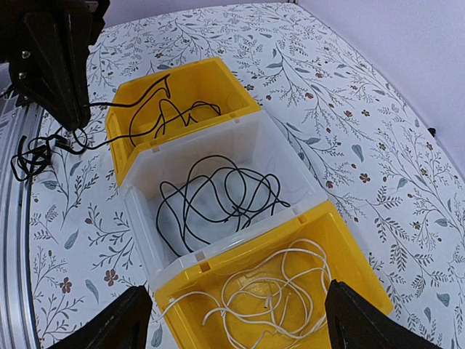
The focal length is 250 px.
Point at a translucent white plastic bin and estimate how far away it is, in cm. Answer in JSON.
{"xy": [251, 139], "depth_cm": 27.9}
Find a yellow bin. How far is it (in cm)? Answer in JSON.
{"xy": [322, 225], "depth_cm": 21.4}
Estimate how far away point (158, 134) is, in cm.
33.8
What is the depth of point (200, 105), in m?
0.36
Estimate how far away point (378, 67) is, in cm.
49.5
